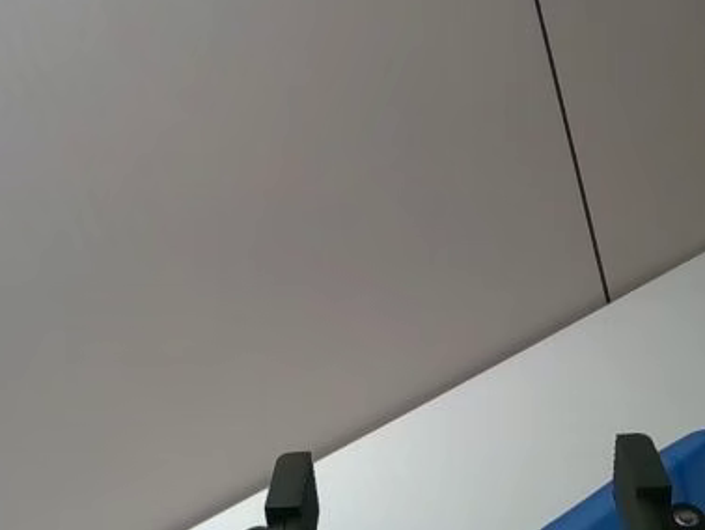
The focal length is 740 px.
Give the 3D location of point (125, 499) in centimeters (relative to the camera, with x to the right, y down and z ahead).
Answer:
(-14.9, 15.5, 51.4)

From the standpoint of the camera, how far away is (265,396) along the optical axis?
0.538 meters

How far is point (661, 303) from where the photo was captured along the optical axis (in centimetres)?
60.7

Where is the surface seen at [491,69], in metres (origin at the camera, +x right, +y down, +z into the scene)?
(0.107, -0.150, 0.553)

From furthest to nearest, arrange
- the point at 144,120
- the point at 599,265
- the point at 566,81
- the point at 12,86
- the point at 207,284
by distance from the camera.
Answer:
the point at 599,265
the point at 566,81
the point at 207,284
the point at 144,120
the point at 12,86

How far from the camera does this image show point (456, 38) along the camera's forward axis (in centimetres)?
53.7

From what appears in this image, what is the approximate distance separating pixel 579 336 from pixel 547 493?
0.183 meters

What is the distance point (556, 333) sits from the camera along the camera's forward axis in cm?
61.5

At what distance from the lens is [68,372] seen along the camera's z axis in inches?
19.00

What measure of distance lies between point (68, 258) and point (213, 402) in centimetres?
13.7

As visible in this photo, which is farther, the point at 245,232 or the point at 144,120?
the point at 245,232

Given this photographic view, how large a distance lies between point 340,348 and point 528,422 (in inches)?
5.77

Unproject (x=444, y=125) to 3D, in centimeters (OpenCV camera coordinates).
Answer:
(7.0, -10.5, 54.8)

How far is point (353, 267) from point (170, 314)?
0.430 feet

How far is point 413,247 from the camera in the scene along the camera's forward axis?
55.8 cm

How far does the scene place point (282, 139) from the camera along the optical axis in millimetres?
505

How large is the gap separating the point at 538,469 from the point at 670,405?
4.02 inches

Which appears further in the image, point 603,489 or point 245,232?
point 245,232

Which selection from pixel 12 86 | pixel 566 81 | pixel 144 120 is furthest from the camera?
pixel 566 81

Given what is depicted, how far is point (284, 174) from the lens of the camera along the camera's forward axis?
1.674 ft

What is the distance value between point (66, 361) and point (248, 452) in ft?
0.466

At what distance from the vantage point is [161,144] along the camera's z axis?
47.7 centimetres
